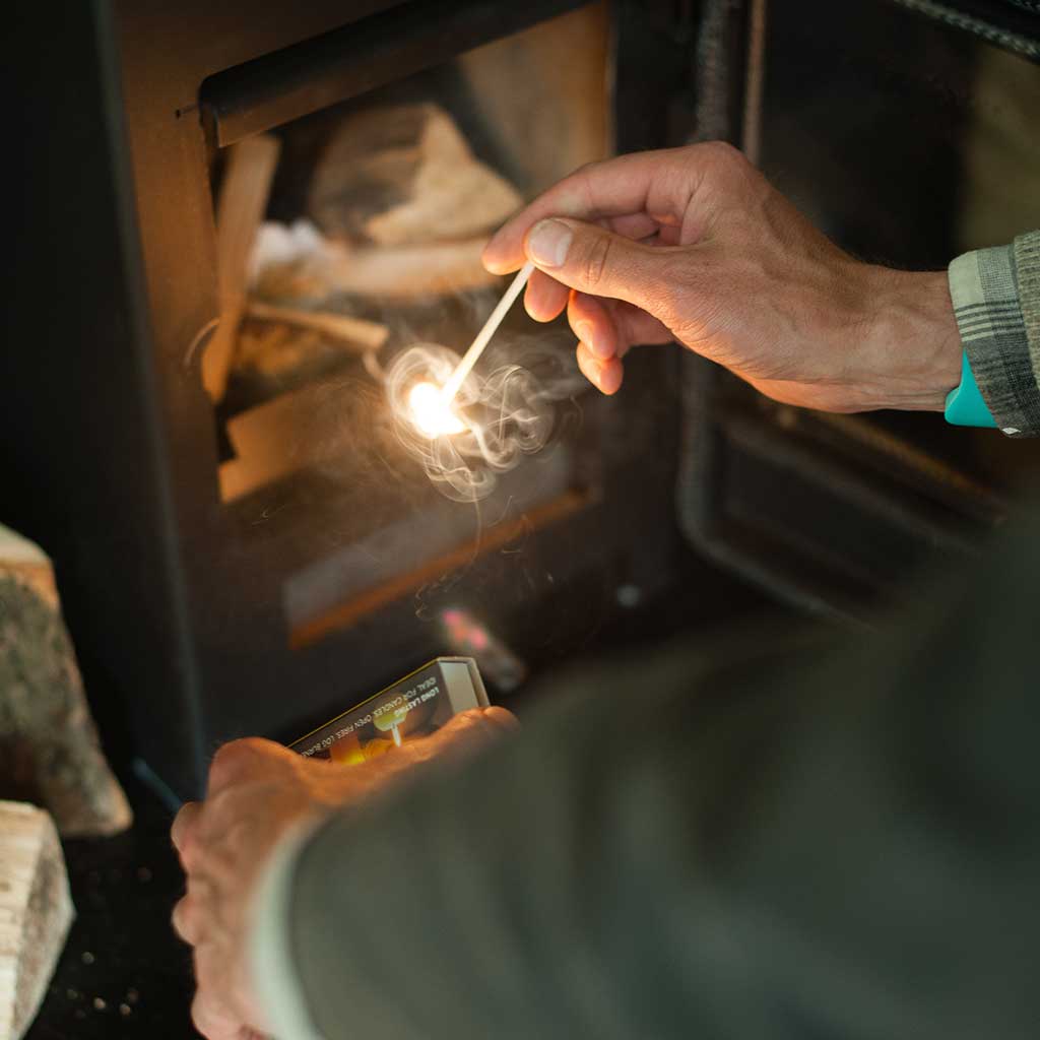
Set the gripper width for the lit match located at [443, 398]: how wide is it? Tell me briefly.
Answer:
That'd be about 0.5 centimetres.
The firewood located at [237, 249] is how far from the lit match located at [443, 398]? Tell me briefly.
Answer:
That's roughly 13.9 centimetres.
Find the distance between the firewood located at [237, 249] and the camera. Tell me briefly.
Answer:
The firewood located at [237, 249] sits about 90.1 centimetres away.
